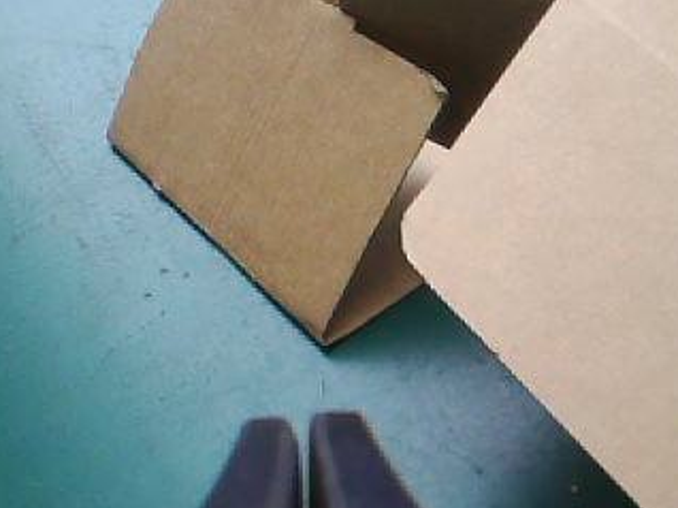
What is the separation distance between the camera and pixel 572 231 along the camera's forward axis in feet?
0.86

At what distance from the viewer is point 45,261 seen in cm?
44.3

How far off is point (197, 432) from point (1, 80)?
0.915ft

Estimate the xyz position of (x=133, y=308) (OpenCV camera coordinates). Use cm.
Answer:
(-8.1, 2.1, 41.2)

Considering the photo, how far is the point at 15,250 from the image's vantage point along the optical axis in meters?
0.45

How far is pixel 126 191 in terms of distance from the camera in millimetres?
466

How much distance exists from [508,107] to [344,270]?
0.12 meters

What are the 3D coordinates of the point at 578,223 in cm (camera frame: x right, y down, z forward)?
(5.8, -0.8, 26.0)

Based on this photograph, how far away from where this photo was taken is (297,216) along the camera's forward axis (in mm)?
395

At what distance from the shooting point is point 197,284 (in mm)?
414

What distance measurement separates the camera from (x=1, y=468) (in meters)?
0.37

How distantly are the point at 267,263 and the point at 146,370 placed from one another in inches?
2.39

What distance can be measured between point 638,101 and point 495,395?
0.13 m

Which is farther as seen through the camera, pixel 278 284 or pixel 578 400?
pixel 278 284

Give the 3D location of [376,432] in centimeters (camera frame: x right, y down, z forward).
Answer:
(1.2, 5.8, 34.8)

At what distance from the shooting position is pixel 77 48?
563 mm

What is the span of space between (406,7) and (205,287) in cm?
13.6

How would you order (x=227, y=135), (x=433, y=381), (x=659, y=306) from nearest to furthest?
(x=659, y=306) < (x=433, y=381) < (x=227, y=135)

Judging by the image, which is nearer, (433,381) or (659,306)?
(659,306)

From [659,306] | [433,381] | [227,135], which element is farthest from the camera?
[227,135]

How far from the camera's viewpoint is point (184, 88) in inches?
17.79

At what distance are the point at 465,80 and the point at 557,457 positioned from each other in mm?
127
